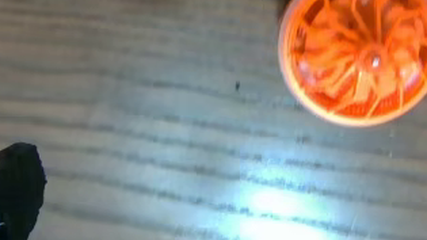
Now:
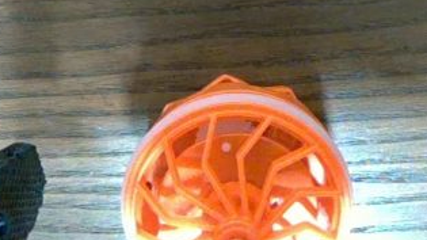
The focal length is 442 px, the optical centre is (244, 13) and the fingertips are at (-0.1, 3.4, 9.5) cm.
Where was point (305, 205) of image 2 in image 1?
[411, 52]
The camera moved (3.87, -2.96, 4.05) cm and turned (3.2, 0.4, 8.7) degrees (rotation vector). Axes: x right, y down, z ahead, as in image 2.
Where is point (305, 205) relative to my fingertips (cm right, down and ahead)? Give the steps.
In image 1: (411, 52)
Lens distortion: small
With the camera's turn undone = (411, 52) rotated by (-3.2, -0.4, -8.7) degrees = (414, 51)
Shift in y = 51 - 205 = -154 px
Pixels from centre = 51 - 13 = 38 px
Depth = (focal length · move down - pixels from centre · move ahead) / shift = (442 · (-2.96) - 38 · 4.05) / (-154) = (-1308.32 - 153.9) / (-154) = -1462.22 / (-154) = 9.5 cm
Right of the camera = (x - centre x) · depth / focal length = (305 - 244) · 9.5 / 442 = 1.3 cm
Down from the camera = (y - centre y) · depth / focal length = (205 - 13) · 9.5 / 442 = 4.1 cm
Offset = (right, down, depth) - fingertips = (1.3, 4.1, 9.5) - (-0.1, 3.4, 9.5) = (1.4, 0.7, 0.0) cm
Between the fingers? yes
